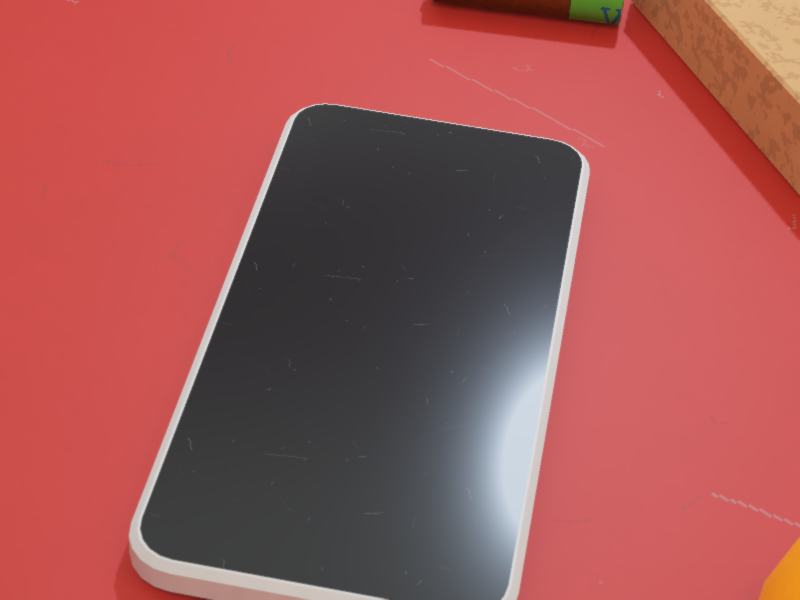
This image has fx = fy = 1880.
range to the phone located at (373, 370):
38.0 centimetres.
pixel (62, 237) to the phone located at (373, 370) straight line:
8.4 centimetres.
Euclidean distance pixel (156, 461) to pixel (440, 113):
14.1 centimetres.
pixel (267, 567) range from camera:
33.9 centimetres.
